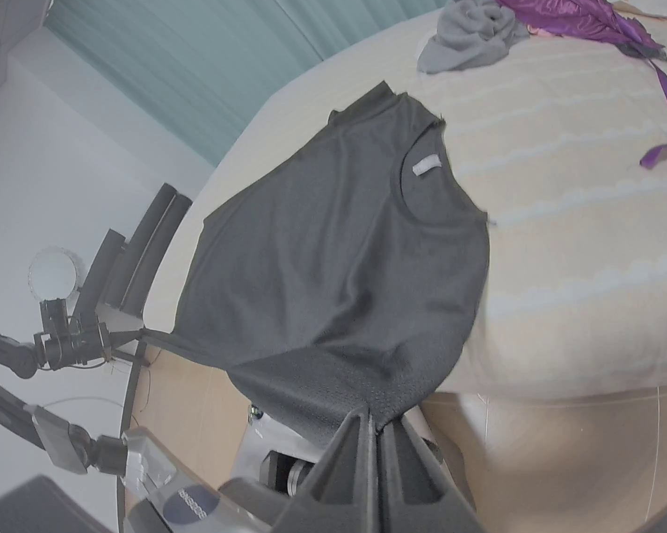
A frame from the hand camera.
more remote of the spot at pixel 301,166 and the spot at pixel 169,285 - the spot at pixel 169,285
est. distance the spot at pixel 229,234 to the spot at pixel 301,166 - 20 centimeters
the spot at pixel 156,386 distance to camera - 152 centimeters
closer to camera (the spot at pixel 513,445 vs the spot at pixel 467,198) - the spot at pixel 467,198
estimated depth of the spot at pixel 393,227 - 24 centimeters
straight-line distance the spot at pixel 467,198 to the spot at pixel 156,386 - 219 centimeters
